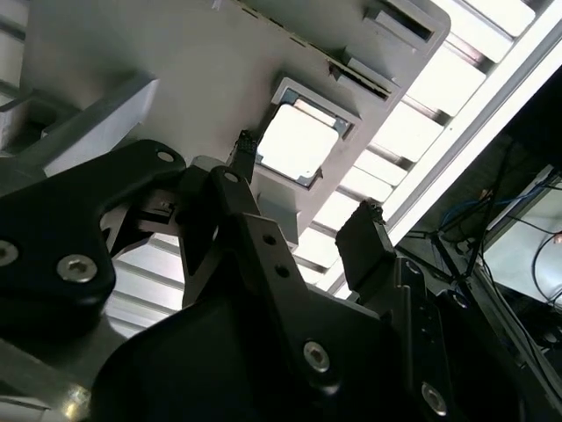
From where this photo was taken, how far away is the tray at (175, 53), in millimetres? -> I'd say 209 millimetres.
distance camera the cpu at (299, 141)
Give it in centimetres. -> 22.4 centimetres.
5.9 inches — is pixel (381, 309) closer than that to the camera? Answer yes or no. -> yes
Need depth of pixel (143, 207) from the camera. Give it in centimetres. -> 9.8 centimetres from the camera.
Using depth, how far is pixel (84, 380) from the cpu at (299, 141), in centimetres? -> Roughly 18.8 centimetres.
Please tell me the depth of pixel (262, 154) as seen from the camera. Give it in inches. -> About 9.1 inches.
